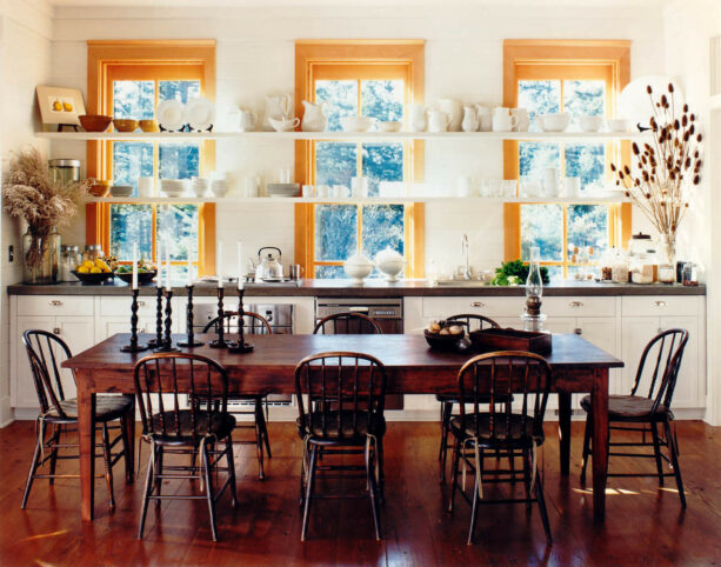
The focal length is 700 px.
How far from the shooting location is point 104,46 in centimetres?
574

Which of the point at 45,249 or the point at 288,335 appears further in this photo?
the point at 45,249

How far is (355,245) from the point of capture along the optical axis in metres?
5.93

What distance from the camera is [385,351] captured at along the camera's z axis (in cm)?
357

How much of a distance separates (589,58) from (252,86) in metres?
2.80

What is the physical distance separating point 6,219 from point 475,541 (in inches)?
157

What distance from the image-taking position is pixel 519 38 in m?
5.72

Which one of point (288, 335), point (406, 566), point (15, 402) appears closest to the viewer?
point (406, 566)

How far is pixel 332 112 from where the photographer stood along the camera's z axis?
5.87 m

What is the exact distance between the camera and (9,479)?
3.94 metres

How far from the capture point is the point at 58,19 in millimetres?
5711

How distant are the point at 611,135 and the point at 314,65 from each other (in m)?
2.48

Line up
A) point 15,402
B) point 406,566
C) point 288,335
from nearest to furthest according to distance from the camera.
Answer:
point 406,566 < point 288,335 < point 15,402

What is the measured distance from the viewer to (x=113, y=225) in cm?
593

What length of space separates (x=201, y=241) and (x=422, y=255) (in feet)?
6.11

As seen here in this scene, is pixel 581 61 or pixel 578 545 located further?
pixel 581 61

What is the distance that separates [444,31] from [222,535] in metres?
4.29

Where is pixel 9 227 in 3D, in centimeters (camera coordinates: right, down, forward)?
(-258, -41, 514)

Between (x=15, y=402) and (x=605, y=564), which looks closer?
(x=605, y=564)

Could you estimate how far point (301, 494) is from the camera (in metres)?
3.56

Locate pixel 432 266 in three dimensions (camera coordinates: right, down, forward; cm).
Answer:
(58, -14, 568)

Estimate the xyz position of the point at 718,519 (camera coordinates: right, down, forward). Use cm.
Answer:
(174, 115, 340)

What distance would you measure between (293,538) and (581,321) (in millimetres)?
2874
